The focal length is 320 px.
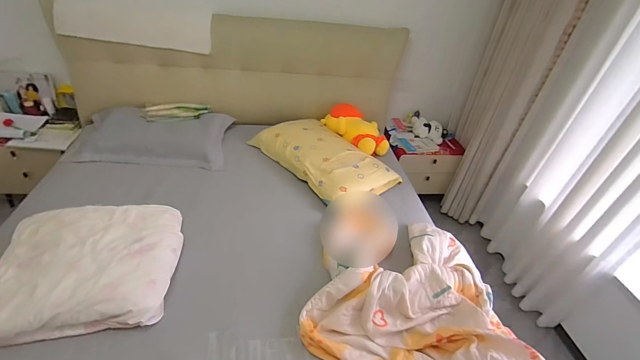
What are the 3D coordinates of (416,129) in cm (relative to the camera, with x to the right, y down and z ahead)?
(62.8, -33.0, 205.1)

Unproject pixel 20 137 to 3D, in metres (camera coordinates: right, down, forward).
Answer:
(-1.501, -0.213, 1.588)

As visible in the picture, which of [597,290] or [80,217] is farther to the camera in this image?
[597,290]

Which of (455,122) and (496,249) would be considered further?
(455,122)

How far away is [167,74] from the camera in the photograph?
1723 mm

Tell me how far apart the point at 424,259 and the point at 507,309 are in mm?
1030

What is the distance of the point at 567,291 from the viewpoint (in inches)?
59.06

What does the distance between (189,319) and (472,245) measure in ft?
5.211

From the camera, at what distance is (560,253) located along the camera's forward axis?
4.890 ft

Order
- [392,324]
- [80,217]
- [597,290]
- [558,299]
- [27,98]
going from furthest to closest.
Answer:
[27,98], [558,299], [597,290], [80,217], [392,324]

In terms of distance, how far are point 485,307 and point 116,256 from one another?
3.829ft

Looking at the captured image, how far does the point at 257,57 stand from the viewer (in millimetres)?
1791

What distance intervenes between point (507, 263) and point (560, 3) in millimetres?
1309

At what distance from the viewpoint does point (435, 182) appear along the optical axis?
82.74 inches

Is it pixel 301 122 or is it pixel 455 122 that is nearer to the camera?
pixel 301 122

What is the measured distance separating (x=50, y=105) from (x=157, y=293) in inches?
59.62

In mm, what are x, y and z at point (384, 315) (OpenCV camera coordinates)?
(198, 414, 965)

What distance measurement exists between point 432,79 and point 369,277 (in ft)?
5.463

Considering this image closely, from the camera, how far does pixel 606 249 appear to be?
4.271 ft

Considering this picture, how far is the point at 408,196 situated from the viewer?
1493 millimetres

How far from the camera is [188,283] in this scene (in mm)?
1083

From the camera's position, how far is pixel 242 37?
1707 millimetres

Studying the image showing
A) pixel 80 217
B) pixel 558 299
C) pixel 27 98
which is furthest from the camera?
pixel 27 98
